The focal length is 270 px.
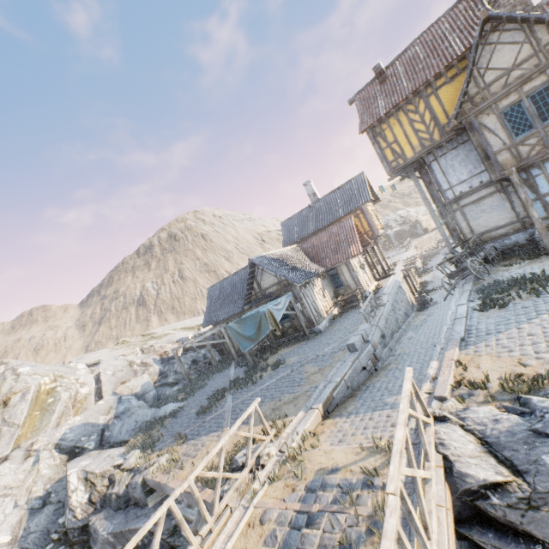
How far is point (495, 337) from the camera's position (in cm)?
780

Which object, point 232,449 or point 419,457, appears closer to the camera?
point 419,457

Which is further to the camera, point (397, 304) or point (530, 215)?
point (397, 304)

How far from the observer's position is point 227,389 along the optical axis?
48.8ft

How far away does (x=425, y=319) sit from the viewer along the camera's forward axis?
18906mm

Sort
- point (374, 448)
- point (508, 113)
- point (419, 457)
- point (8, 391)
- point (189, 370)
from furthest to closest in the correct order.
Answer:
point (189, 370), point (8, 391), point (508, 113), point (374, 448), point (419, 457)

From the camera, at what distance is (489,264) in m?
14.7

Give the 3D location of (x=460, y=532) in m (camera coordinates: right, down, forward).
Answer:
(3.09, 4.28, 4.56)

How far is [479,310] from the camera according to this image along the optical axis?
32.1 feet

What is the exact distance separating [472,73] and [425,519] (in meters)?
15.7

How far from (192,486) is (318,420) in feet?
13.0

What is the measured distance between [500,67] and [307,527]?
16.7 meters

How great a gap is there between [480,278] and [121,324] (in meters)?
85.4

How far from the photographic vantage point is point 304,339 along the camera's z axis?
1772 cm

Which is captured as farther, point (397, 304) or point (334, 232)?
point (334, 232)

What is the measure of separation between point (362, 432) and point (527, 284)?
8.73m

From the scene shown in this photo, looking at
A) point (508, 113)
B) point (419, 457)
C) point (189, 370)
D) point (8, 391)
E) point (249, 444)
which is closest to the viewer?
point (419, 457)

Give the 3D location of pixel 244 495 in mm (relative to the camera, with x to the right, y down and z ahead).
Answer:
(-694, 5032, 6254)

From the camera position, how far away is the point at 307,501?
17.3 feet

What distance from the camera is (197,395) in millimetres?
16844

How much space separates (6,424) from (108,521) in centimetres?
1059

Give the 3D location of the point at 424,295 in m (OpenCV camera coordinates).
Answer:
(12.93, 1.81, 23.70)

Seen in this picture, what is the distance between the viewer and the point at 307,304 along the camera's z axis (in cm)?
1820
